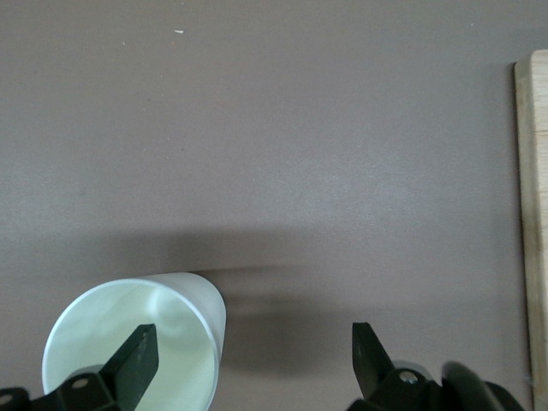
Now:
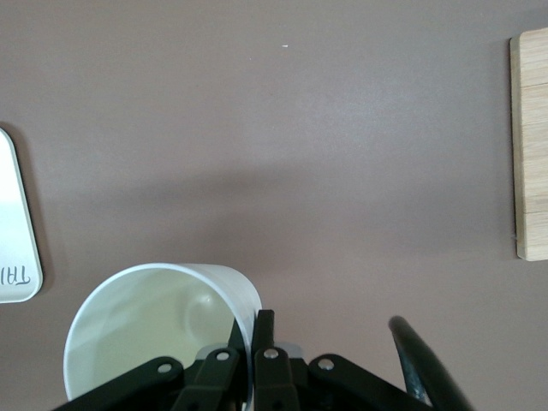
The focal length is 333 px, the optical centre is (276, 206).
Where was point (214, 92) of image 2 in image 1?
[61, 85]
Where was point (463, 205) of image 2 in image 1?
[443, 314]
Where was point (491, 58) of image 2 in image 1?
[487, 87]
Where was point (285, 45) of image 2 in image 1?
[179, 31]
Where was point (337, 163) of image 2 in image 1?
[240, 219]
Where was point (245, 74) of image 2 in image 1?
[112, 63]
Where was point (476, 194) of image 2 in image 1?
[464, 297]
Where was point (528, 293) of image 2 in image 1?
out of view
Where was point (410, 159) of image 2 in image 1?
[359, 226]
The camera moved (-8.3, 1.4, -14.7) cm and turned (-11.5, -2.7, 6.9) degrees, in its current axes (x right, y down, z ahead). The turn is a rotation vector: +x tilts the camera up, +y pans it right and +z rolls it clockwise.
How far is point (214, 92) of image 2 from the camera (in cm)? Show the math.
In image 1: (61, 85)
Lens distortion: small
Without the rotation = (61, 85) rotated by (11.5, 2.7, -6.9) degrees = (47, 37)
Disparity in x = 47 - 214 = -167 px
Pixels from centre = 47 - 276 = -229 px
Depth = (focal length * move right - pixels from centre * move ahead) / disparity = (333 * (-8.3) - (-229) * (-14.7)) / (-167) = (-2763.9 - 3366.3) / (-167) = -6130.2 / (-167) = 36.7 cm
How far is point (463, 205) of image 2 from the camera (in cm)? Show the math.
In image 1: (443, 314)
Lens distortion: small
Without the rotation = (443, 314) rotated by (11.5, 2.7, -6.9) degrees = (464, 225)
Disparity in y = 225 - 205 = 20 px
Pixels from centre = 225 - 206 = 19 px
Depth = (focal length * move down - pixels from centre * move ahead) / disparity = (333 * 1.4 - 19 * (-14.7)) / 20 = (466.2 - (-279.3)) / 20 = 745.5 / 20 = 37.3 cm
